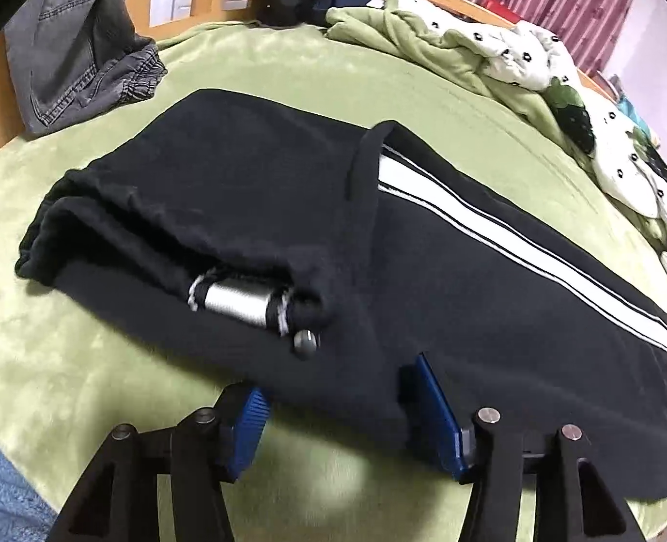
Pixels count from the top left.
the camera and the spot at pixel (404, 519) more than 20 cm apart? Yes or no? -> no
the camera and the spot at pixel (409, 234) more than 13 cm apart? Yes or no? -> yes
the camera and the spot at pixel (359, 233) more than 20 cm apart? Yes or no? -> no
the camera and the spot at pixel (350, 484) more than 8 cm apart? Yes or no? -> yes
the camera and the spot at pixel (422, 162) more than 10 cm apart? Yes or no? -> yes
